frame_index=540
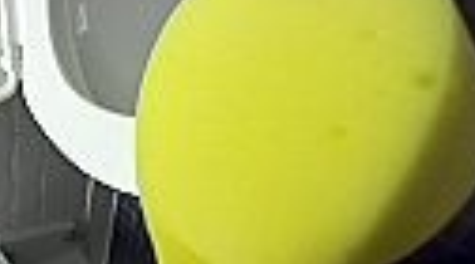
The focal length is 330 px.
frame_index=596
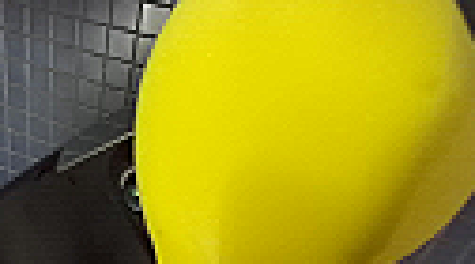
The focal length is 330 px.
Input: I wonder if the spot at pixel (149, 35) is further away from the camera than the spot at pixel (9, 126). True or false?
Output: false
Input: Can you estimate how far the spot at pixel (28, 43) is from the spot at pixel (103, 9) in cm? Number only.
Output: 17.2
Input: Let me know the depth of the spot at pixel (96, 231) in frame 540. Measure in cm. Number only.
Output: 115.9
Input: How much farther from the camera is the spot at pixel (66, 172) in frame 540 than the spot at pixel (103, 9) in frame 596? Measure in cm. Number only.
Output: 44.4
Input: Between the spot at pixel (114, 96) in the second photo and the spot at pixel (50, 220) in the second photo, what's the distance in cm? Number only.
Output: 30.2
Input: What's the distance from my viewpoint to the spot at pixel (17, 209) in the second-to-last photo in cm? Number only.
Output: 88.0
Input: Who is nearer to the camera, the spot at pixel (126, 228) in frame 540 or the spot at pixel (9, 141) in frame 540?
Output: spot at pixel (9, 141) in frame 540
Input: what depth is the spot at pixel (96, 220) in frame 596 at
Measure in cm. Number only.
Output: 30.4
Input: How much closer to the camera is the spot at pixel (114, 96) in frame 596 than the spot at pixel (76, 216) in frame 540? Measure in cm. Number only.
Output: 49.1
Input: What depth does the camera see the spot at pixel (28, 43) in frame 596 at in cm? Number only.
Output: 56.3
